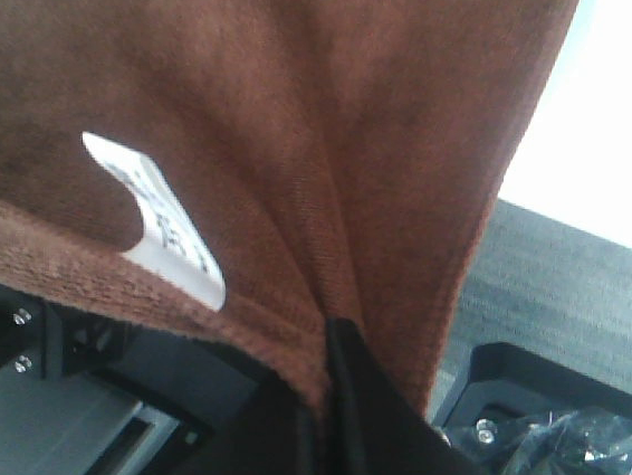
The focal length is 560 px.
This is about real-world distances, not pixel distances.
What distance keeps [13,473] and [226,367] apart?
14.9 cm

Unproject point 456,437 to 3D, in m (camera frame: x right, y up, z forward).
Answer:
(0.063, -0.090, 0.257)

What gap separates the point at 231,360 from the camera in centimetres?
36.4

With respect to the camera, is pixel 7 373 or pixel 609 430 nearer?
pixel 609 430

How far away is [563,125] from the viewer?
8.33 inches

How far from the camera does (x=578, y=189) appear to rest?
0.721 feet

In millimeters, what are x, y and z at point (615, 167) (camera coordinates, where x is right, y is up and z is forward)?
(114, 27, 212)

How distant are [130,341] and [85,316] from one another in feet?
0.24

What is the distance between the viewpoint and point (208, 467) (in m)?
0.07

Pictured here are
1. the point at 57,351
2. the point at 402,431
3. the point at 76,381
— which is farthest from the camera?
the point at 76,381

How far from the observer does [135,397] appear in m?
0.42

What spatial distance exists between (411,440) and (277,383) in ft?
0.08

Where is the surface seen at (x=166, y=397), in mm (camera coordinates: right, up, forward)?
(-110, -118, 422)

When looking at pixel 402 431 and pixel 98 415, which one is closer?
pixel 402 431

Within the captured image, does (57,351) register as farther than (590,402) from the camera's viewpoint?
Yes

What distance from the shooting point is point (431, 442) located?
0.247 feet

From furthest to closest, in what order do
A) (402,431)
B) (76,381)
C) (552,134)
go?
(76,381) → (552,134) → (402,431)

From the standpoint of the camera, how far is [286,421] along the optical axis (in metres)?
0.08

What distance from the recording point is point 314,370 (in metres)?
0.10

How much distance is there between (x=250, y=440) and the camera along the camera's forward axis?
0.07m

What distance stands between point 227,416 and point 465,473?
335 mm
